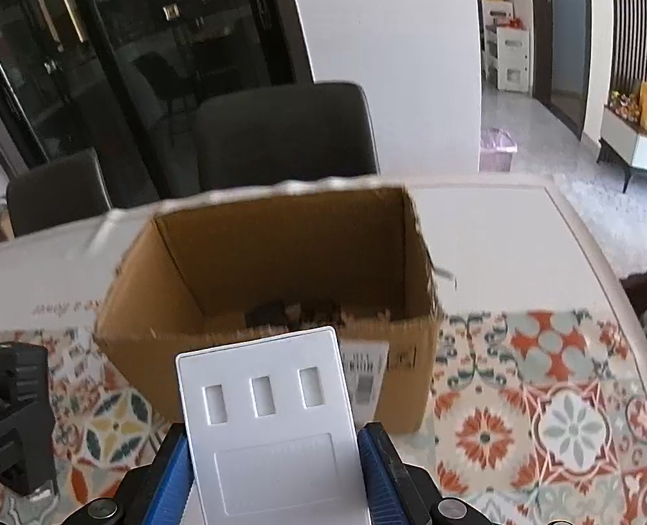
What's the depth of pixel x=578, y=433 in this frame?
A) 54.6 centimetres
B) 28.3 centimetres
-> B
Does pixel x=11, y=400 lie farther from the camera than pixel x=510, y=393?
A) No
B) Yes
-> A
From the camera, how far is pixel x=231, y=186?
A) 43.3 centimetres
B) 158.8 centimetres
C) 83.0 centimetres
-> C
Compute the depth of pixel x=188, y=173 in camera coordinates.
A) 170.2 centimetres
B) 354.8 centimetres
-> A
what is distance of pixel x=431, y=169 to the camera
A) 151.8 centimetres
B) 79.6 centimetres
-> A
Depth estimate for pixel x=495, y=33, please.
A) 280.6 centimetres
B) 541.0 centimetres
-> A
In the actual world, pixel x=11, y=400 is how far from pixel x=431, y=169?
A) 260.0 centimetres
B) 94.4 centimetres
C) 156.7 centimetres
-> C
